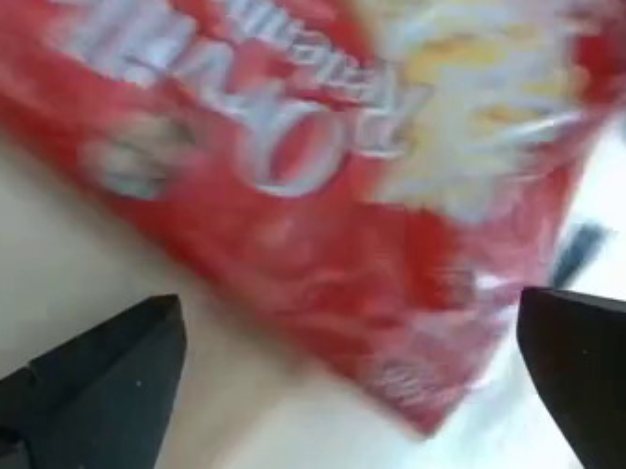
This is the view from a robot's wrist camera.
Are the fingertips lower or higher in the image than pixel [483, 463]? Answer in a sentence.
The fingertips are higher in the image.

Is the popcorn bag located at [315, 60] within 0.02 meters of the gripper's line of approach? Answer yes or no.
No

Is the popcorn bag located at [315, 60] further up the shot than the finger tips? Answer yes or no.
Yes.

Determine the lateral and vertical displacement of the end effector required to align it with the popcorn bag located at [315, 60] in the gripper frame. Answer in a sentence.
It's 0.005 meters left and 0.044 meters up in the gripper's frame.

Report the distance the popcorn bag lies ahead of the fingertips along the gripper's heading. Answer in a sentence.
I'd say 0.020 meters.

